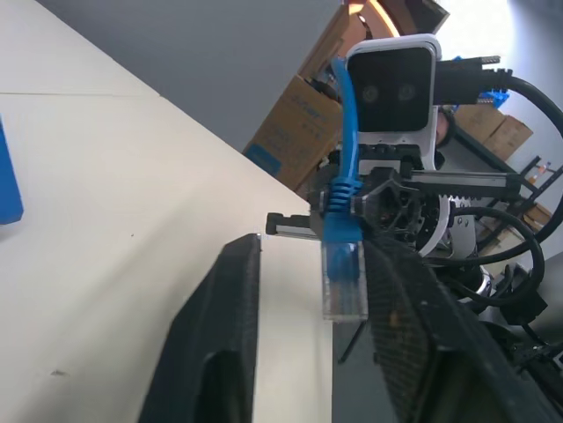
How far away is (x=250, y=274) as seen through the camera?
7.9 cm

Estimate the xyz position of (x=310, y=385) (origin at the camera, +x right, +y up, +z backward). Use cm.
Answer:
(2.3, -13.2, -26.4)

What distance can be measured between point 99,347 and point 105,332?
10mm

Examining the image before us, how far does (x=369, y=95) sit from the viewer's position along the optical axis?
169 mm

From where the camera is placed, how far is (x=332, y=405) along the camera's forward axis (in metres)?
0.260

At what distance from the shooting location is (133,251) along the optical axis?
26.3 centimetres

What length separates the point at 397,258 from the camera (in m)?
0.088

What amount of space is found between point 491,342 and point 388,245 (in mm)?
33

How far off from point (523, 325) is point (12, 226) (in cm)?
38.9

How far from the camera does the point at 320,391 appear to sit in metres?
0.264

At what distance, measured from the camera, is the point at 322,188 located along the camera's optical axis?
110mm

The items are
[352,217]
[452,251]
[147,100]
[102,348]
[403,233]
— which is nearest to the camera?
[352,217]

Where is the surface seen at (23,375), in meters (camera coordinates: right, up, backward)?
(-0.116, -0.073, -0.155)

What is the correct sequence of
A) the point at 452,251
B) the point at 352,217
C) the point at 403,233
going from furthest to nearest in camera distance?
the point at 452,251
the point at 403,233
the point at 352,217

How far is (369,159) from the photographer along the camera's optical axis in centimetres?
17.0

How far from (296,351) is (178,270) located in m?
0.118

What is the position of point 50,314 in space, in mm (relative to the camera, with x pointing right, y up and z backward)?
(-124, -54, -185)

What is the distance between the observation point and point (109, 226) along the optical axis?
268 mm

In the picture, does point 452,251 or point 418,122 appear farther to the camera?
point 452,251

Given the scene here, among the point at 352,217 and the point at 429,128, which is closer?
the point at 352,217

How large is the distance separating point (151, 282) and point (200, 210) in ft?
0.452

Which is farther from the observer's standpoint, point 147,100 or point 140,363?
point 147,100
